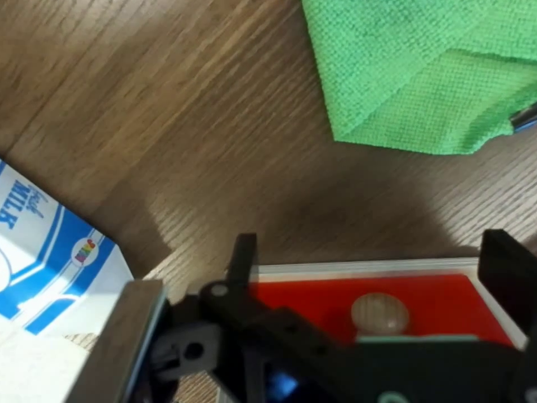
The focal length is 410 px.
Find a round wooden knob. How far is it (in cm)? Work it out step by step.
Location: (379, 312)
Opposite edges: (351, 314), (408, 314)
Size in pixels = 408 - 351 = 57 px
Actual size ~ 2.5 cm
Depth = focal length * actual size / size in pixels = 410 * 2.5 / 57 = 18.0 cm
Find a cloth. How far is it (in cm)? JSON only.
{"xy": [436, 65], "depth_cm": 17.9}
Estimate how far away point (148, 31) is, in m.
0.18
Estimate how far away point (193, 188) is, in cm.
20.8
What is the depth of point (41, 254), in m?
0.18
